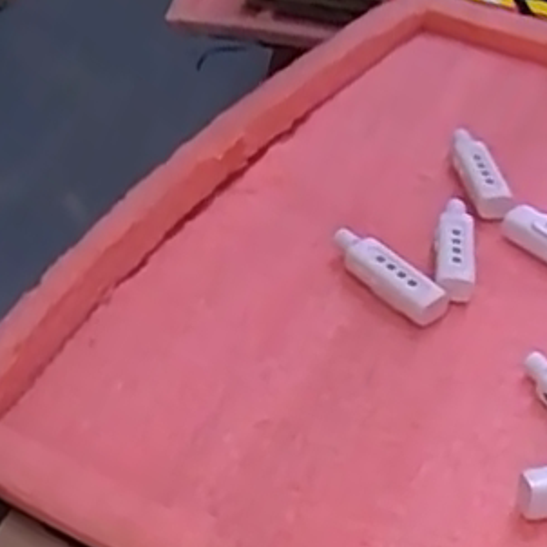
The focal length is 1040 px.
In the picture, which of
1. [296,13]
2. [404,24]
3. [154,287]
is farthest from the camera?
[296,13]

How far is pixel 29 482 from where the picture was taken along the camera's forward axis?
328 mm

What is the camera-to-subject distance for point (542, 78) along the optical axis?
54.7cm

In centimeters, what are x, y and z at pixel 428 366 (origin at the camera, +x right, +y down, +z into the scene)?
(5.8, 3.5, 38.6)

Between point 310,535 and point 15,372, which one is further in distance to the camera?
point 15,372

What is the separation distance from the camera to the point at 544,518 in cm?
32.6

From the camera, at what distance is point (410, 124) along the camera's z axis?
1.719 feet

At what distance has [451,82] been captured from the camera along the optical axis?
56.0 cm

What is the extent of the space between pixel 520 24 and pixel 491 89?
4.2 centimetres

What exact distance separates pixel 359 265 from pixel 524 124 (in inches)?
6.79

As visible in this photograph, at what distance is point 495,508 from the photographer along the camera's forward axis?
33.1cm

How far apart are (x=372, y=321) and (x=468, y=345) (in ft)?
0.13

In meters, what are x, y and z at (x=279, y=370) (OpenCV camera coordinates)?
(0.002, 0.036, 0.385)

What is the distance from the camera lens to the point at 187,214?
17.67 inches

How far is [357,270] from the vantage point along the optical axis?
42.0 centimetres

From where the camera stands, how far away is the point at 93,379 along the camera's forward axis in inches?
14.92

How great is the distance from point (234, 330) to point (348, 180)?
4.25 inches

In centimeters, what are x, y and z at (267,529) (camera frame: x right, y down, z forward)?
(-0.2, 8.1, 32.1)

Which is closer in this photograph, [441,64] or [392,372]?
[392,372]

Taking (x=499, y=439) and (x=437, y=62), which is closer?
(x=499, y=439)

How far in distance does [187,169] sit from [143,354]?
3.98 inches

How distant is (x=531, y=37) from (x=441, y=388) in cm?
25.3

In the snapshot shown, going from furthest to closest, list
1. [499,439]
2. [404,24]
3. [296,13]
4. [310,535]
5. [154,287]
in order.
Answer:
[296,13] → [404,24] → [154,287] → [499,439] → [310,535]
